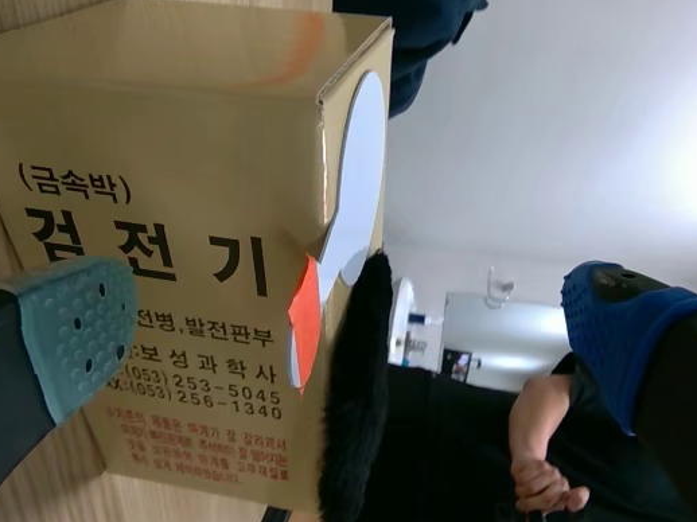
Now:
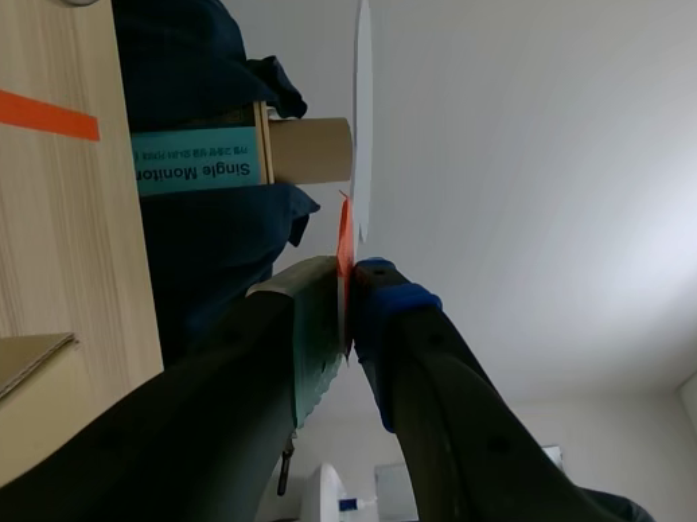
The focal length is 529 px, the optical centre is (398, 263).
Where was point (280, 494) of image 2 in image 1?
hidden
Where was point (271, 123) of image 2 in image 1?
out of view
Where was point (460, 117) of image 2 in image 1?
out of view
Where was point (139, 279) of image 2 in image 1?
hidden
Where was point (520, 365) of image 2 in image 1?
[615, 229]
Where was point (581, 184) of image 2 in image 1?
out of view
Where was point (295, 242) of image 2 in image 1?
[454, 41]
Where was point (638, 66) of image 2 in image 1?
out of view
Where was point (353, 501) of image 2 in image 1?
[422, 316]
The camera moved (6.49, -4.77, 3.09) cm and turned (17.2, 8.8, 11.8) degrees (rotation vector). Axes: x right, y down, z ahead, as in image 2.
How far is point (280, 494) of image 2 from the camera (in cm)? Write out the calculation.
In image 1: hidden, so can't triangulate
Estimated depth ≈ 223.6 cm
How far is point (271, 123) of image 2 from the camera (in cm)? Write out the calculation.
In image 1: out of view, so can't triangulate
Estimated depth ≈ 59.6 cm
